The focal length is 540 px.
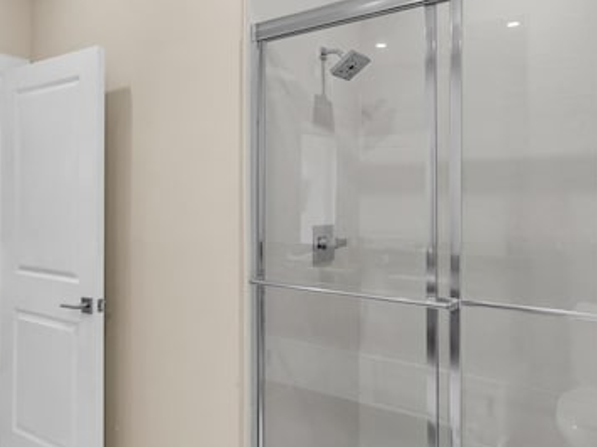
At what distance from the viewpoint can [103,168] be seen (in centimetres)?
222

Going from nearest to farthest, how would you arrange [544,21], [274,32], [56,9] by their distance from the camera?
1. [544,21]
2. [274,32]
3. [56,9]

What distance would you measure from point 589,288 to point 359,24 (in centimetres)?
110

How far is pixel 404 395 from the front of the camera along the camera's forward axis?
1.88 m

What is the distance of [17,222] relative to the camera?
2.55 m

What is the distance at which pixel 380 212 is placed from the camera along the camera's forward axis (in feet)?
5.97

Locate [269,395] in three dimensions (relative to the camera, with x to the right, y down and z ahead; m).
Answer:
(-0.11, 0.64, 2.05)

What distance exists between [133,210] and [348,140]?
1013 millimetres

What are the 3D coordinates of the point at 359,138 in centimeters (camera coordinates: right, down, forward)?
(21, -30, 186)

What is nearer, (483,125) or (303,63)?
(483,125)

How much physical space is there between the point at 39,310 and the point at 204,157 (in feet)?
3.65

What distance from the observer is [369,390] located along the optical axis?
199 cm

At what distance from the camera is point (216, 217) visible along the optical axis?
2.03m

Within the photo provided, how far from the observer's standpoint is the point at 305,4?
2204 millimetres

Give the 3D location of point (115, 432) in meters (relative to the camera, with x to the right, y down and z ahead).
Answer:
(-0.81, 0.92, 2.41)

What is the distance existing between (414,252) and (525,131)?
1.65 feet

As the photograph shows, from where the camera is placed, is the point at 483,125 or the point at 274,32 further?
the point at 274,32

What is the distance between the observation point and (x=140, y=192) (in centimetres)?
228

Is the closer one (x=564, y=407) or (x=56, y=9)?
(x=564, y=407)

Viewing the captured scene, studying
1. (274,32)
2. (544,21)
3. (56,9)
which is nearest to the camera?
(544,21)

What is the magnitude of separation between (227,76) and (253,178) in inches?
15.5

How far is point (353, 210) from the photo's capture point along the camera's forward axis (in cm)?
189

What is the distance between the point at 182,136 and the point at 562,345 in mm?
1527
